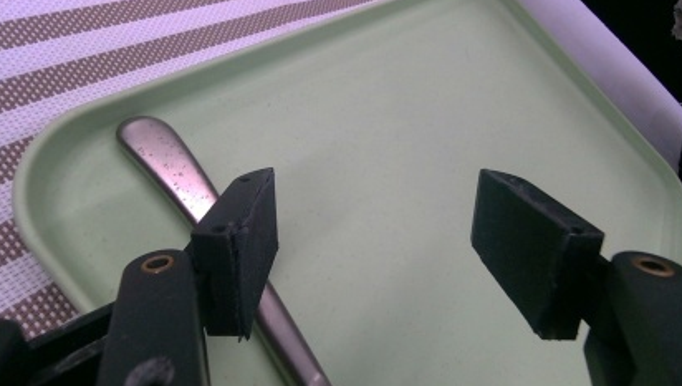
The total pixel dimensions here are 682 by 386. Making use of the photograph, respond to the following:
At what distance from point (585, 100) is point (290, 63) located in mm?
282

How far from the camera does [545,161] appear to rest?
0.24m

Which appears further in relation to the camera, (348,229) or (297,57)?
(297,57)

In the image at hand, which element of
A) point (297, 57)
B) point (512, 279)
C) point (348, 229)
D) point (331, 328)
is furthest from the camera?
point (297, 57)

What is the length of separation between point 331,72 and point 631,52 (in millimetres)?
475

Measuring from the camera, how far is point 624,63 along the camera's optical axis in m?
0.41

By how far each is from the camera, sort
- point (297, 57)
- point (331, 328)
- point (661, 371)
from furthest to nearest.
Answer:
point (297, 57) > point (331, 328) > point (661, 371)

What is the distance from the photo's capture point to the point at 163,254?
0.07 m

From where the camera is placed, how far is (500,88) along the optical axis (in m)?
0.26

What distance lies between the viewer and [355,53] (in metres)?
0.20

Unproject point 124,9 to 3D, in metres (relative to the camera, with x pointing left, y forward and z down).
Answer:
(0.092, 0.151, -0.078)

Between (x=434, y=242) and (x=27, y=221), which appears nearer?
(x=27, y=221)

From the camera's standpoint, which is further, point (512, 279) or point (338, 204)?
point (338, 204)

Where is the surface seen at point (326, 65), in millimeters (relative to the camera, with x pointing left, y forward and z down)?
(7, 187, -67)

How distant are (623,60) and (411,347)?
0.46m

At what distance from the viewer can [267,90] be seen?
162mm

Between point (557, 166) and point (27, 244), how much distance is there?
28.2cm

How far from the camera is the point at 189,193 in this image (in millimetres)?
123

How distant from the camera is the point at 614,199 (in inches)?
10.50

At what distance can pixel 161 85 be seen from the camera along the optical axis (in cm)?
12.9

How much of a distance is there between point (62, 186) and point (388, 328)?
0.12m

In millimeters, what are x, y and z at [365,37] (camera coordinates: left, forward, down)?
(-14, 212, -92)

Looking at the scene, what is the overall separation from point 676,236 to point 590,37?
9.70 inches
